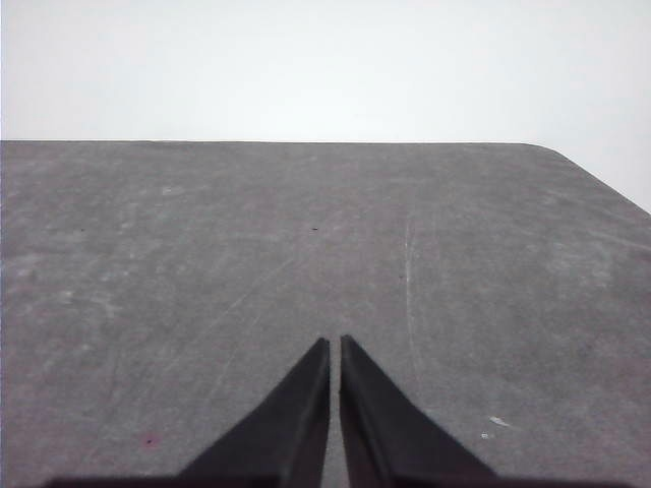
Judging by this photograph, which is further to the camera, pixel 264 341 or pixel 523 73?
pixel 523 73

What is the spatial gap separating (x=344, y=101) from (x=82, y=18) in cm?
37.1

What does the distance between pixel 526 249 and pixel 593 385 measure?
0.568ft

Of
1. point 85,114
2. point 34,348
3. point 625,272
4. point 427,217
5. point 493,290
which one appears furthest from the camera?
point 85,114

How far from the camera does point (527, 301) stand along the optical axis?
1.206 ft

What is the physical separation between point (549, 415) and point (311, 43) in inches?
22.09

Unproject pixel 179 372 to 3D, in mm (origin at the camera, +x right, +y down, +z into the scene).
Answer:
(-97, 82, 290)

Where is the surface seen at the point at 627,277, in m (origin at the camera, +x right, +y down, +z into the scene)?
(0.257, 0.030, 0.405)

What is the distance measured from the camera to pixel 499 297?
1.221 ft

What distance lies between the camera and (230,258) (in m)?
0.410

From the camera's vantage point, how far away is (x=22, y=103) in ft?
2.187

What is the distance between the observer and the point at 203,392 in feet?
0.904

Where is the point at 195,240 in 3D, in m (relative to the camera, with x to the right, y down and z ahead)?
(-0.131, -0.002, 0.436)

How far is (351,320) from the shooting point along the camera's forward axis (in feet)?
1.115

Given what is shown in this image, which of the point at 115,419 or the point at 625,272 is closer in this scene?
the point at 115,419

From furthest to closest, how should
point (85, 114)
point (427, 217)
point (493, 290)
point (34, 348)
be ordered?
point (85, 114), point (427, 217), point (493, 290), point (34, 348)

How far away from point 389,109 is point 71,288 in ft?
1.648

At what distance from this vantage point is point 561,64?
0.678 metres

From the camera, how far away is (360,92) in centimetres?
68.5

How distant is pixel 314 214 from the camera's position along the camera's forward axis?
0.496 metres

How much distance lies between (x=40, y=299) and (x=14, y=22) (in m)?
0.481

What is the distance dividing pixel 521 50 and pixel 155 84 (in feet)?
1.737

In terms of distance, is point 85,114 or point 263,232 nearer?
point 263,232
